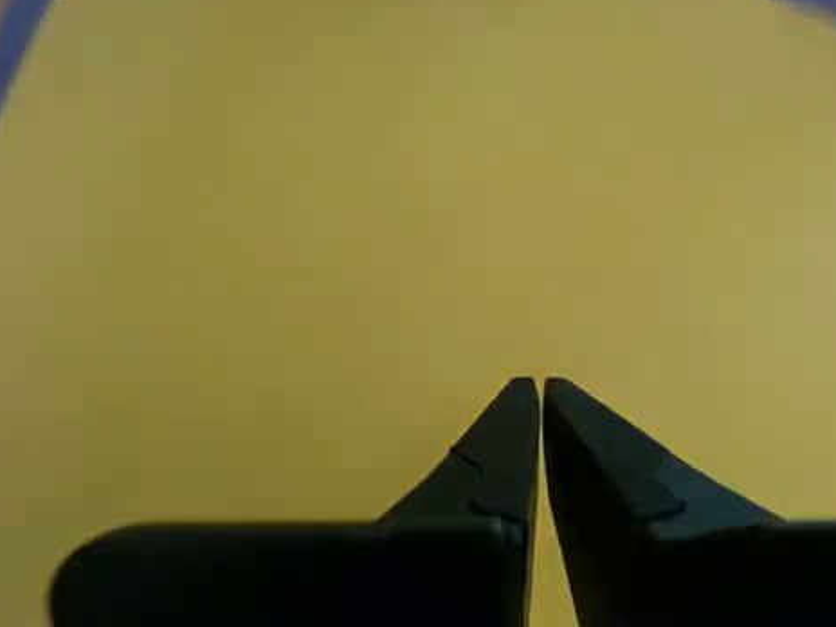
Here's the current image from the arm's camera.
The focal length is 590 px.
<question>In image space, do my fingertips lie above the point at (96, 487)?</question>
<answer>yes</answer>
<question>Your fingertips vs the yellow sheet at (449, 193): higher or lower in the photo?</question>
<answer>lower</answer>
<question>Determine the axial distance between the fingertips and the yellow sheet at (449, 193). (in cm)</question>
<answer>6.3</answer>
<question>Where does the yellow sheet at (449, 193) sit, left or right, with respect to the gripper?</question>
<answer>left</answer>
